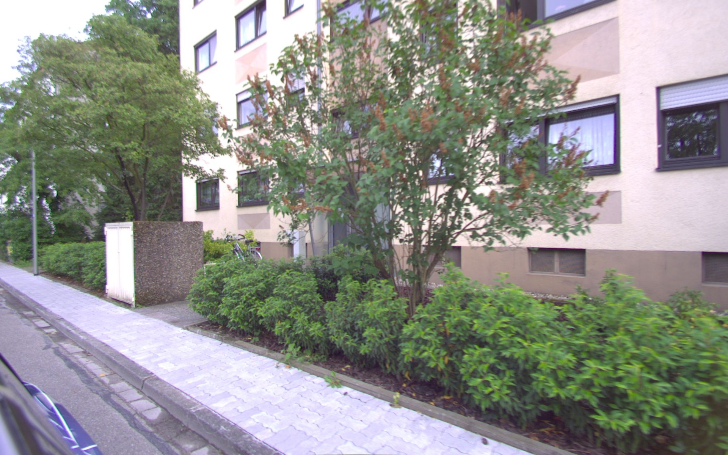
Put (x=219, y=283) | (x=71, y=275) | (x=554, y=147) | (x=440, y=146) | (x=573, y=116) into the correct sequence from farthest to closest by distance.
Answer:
(x=71, y=275)
(x=219, y=283)
(x=554, y=147)
(x=573, y=116)
(x=440, y=146)

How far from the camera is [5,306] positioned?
27.4 feet

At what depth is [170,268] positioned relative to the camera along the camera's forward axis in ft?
23.8

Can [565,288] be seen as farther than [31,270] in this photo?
No

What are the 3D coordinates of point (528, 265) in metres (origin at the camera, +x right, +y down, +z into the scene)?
(3.13, 0.71, 6.95)

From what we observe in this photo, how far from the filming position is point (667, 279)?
223 inches

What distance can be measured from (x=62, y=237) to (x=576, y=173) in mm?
21445

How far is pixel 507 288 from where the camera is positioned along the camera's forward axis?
7.21 metres

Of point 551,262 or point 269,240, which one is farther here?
point 269,240

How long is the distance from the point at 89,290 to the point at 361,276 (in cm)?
657

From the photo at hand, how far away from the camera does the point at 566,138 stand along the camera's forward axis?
316 cm

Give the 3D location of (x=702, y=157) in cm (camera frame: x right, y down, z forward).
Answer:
(495, -96, 545)

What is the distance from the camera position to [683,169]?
18.1 ft

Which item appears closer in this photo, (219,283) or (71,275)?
(219,283)

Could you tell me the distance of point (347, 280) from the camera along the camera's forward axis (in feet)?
22.3

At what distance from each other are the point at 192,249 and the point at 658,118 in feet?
27.4

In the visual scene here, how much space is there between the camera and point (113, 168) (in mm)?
10468

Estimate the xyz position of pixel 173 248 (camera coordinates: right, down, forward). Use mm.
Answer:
(-3569, 430, 7321)

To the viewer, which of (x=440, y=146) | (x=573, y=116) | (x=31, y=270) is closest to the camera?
(x=440, y=146)

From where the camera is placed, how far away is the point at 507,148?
3.00m

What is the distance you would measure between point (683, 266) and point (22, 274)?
18.5m

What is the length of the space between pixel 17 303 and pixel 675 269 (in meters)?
12.9

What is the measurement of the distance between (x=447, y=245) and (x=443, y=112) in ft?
6.03
